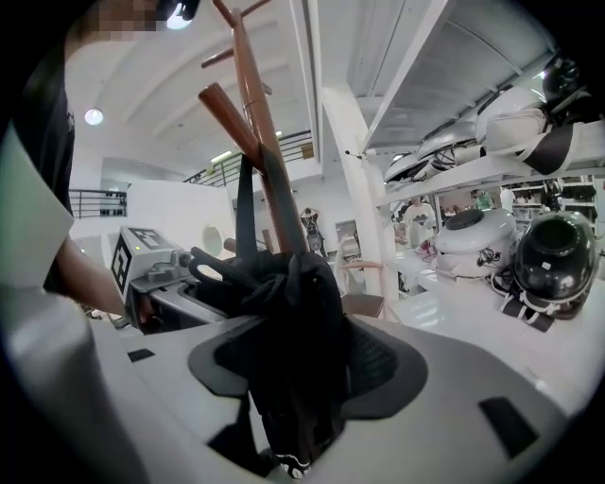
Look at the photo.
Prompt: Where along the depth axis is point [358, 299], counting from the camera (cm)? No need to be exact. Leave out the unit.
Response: 121

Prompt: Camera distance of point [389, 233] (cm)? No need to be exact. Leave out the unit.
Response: 111

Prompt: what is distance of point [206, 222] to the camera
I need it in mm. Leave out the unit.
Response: 2122

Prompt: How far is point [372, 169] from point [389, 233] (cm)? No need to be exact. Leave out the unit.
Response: 55

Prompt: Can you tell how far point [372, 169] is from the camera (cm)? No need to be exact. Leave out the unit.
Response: 105

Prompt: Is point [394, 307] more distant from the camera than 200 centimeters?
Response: no

